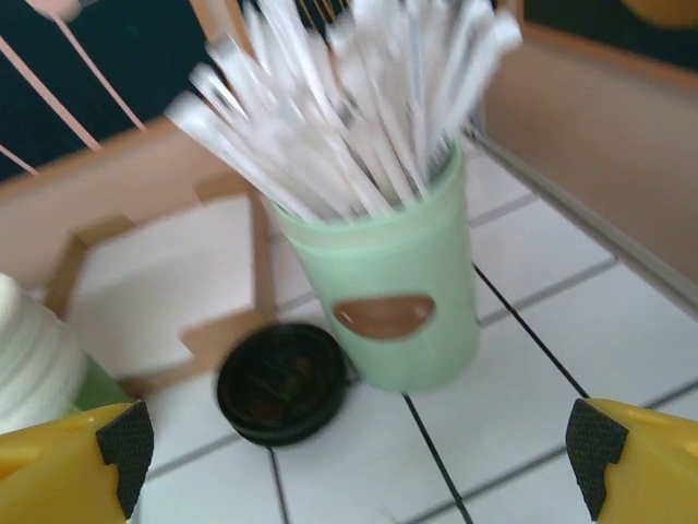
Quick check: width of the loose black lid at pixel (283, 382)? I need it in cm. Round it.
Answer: 9 cm.
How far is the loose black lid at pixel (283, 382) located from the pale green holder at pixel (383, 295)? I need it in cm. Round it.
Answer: 12 cm.
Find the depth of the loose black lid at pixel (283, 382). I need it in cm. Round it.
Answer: 31 cm.
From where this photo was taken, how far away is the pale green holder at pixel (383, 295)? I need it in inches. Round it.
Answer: 9 in.
